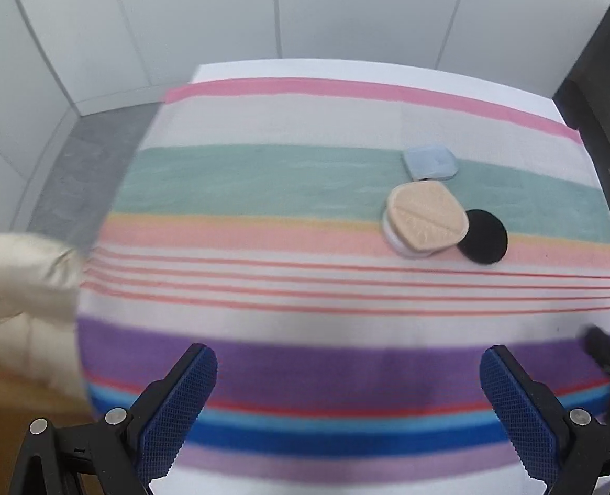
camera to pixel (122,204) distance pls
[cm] Looks like 30.2 cm.
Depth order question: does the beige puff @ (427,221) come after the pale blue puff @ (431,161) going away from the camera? nope
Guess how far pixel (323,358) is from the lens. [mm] It's about 238 mm away.
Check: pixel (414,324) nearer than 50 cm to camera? yep
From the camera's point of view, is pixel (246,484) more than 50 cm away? nope
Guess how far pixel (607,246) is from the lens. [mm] About 249 mm from the camera.
